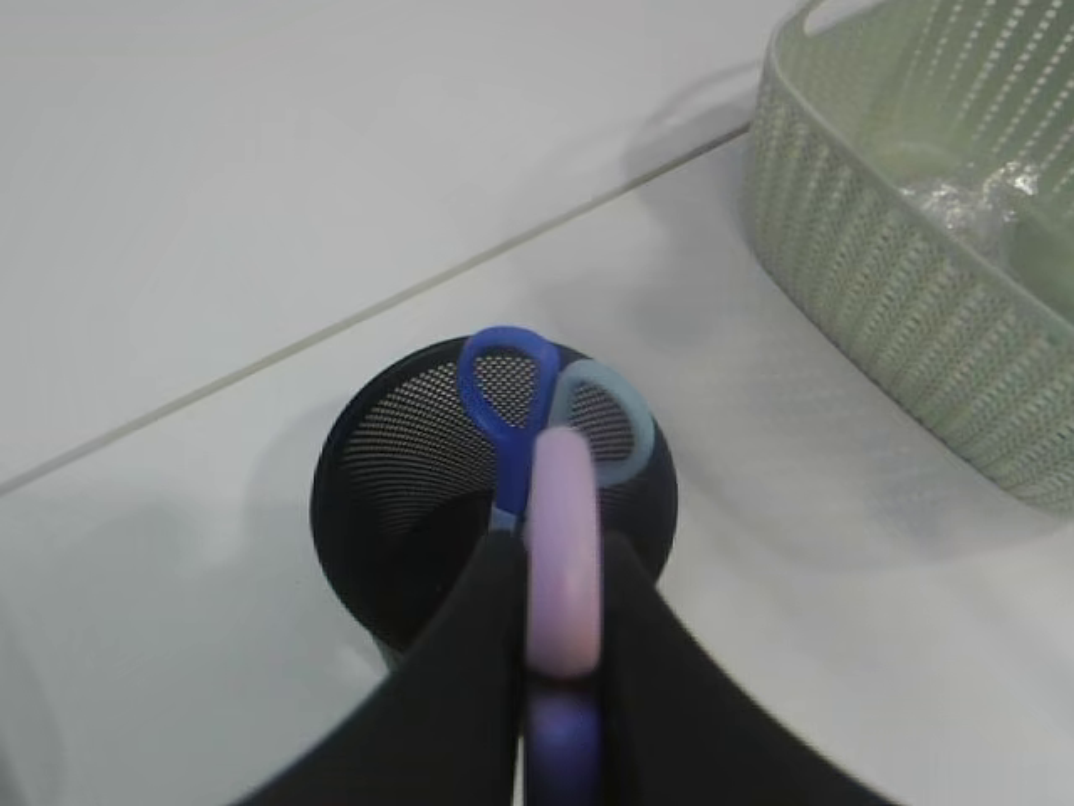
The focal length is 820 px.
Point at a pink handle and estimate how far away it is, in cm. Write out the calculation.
Location: (564, 516)
Edge pixels: (563, 677), (566, 429)
Apparent size = sqrt((566 - 563)^2 + (677 - 429)^2) = 248 px
Physical size: about 2.9 cm
Distance = focal length * physical size / apparent size = 820 * 2.9 / 248 = 9.6 cm
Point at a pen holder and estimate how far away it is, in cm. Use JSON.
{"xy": [405, 474], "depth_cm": 23.8}
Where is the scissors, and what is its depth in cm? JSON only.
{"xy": [557, 390], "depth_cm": 19.6}
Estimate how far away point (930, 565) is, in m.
0.288
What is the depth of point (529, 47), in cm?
42.6
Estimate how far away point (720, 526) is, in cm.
29.2
